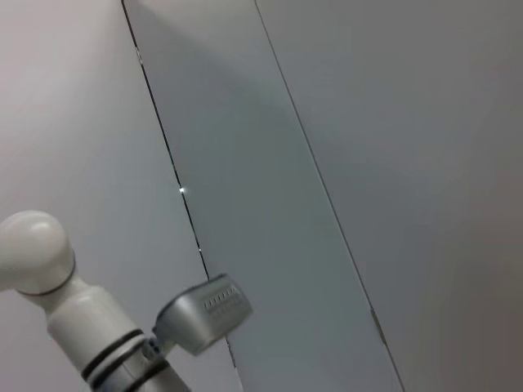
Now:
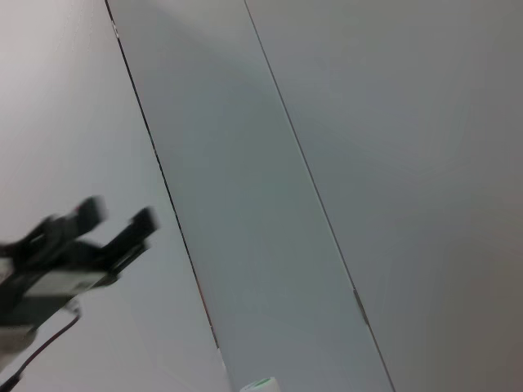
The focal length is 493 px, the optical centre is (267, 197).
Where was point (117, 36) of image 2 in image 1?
[140, 62]
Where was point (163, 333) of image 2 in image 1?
[181, 350]
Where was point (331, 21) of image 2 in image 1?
[348, 49]
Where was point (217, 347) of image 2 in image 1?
[234, 366]
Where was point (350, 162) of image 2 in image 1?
[366, 183]
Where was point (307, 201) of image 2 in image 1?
[324, 221]
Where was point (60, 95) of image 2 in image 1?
[86, 118]
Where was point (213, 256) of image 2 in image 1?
[231, 274]
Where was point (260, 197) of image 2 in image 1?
[277, 216]
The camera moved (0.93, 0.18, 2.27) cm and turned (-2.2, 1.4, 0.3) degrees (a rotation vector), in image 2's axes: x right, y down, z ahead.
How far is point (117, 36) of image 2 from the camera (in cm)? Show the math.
In image 1: (140, 62)
Lens distortion: small
Without the rotation = (140, 62) rotated by (2.2, -1.4, -0.3) degrees = (125, 41)
Shift in x = 125 - 117 = 8 px, too small to triangulate
Depth by eye ≈ 109.7 cm
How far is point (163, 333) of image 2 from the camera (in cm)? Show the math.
In image 1: (181, 350)
Lens distortion: small
Without the rotation = (181, 350) rotated by (2.2, -1.4, -0.3) degrees = (170, 331)
Shift in x = 170 - 163 = 7 px, too small to triangulate
Depth by eye ≈ 91.4 cm
